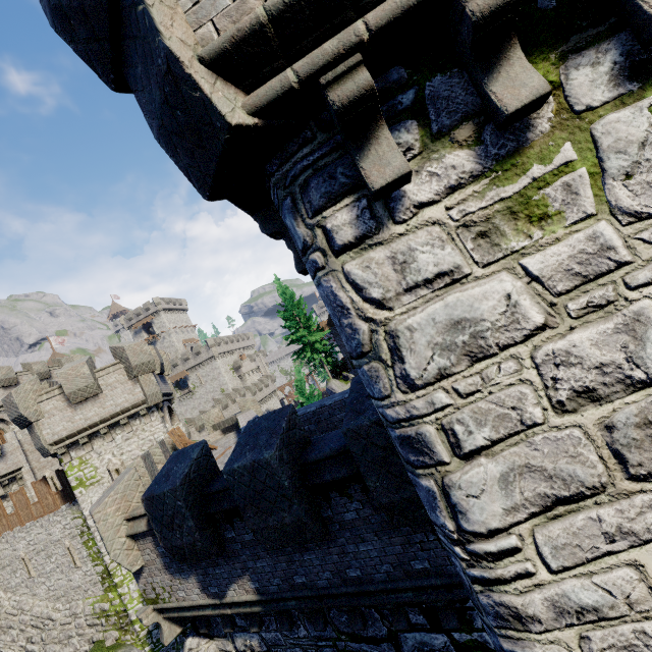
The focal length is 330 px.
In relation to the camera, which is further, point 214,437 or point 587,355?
point 214,437

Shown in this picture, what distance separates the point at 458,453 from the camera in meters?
2.54

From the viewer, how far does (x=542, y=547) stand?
2.46 metres

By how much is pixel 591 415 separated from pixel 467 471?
970 mm

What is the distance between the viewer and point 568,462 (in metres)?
2.40

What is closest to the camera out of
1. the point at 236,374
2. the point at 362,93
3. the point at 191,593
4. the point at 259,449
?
the point at 362,93

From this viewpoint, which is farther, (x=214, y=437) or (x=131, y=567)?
(x=214, y=437)

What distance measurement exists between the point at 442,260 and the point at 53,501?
26507mm

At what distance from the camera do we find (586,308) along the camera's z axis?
7.65 feet

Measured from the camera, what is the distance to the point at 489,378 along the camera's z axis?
247 cm

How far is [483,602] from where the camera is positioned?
2.66 meters

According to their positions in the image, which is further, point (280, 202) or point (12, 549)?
point (12, 549)

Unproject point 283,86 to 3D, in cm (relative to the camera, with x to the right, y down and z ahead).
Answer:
(-29, -166, 225)

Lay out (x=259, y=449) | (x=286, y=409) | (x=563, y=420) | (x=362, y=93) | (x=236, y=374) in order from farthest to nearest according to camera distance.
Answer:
(x=236, y=374)
(x=286, y=409)
(x=259, y=449)
(x=563, y=420)
(x=362, y=93)

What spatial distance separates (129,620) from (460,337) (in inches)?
1024

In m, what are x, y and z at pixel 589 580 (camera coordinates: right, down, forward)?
(1.95, 1.88, 2.41)

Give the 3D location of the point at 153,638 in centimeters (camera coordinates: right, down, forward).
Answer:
(-876, 1585, 1655)

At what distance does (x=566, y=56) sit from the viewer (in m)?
2.28

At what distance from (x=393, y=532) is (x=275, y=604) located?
371 centimetres

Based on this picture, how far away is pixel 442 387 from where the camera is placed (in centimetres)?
254

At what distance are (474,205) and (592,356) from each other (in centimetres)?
138

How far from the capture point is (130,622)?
18406 mm

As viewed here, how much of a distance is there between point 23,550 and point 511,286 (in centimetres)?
3025
